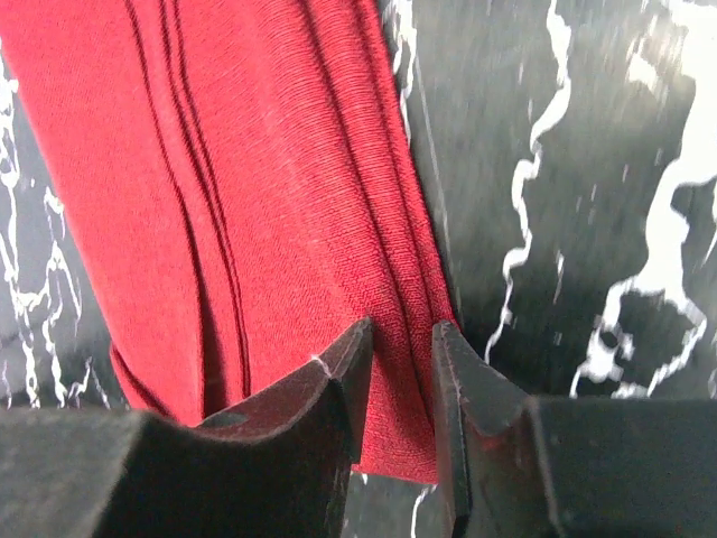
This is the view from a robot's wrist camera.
<question>For the red cloth at (211,105), what's the left/right correction for the gripper?</question>
<answer>2.6 inches left</answer>
<question>How much farther forward along the tool axis is the red cloth at (211,105) than the fingertips?</question>
<answer>2.8 inches</answer>
